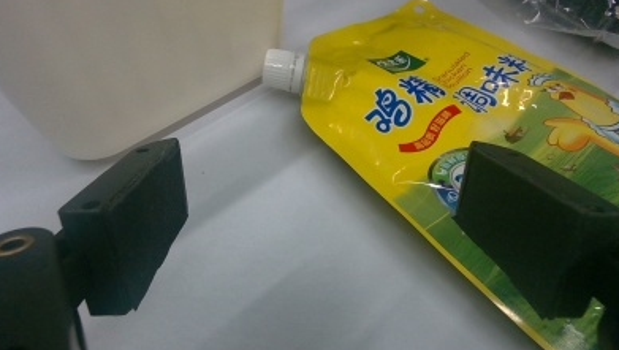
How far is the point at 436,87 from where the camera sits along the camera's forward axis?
0.592ft

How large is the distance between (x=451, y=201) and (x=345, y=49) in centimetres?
11.4

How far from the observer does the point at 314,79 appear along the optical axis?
17.9 cm

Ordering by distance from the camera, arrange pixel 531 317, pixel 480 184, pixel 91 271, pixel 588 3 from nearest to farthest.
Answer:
pixel 91 271
pixel 480 184
pixel 531 317
pixel 588 3

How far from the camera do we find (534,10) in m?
0.269

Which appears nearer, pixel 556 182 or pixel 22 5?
pixel 556 182

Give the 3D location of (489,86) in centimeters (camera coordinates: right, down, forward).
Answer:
(9.4, -4.6, 18.2)

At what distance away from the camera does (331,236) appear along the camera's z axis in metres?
0.145

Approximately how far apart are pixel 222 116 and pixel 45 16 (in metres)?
0.091

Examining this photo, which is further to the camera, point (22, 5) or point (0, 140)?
point (0, 140)

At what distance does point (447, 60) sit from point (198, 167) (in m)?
0.150

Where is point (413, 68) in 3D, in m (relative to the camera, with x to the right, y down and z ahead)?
(0.059, -0.060, 0.197)

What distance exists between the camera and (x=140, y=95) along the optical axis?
150 mm

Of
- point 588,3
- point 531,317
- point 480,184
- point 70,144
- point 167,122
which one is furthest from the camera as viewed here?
point 588,3

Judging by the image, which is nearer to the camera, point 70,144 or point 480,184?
point 480,184

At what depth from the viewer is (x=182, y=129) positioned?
18.1 centimetres

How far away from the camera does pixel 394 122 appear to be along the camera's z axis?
0.168 metres

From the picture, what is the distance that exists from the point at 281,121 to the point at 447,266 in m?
0.108

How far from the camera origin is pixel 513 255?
0.264 feet

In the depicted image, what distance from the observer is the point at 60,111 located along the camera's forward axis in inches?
5.18

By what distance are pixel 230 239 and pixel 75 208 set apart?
83 mm

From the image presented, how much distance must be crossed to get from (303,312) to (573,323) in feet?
0.297

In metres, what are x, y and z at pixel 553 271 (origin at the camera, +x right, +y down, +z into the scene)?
(0.050, 0.020, 0.071)
